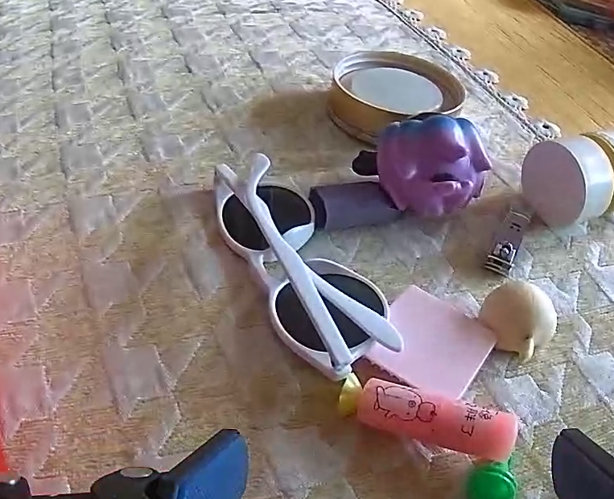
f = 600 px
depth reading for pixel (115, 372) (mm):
205
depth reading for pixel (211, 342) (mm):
218
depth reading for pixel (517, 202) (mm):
298
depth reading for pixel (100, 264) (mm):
241
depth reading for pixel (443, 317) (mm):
223
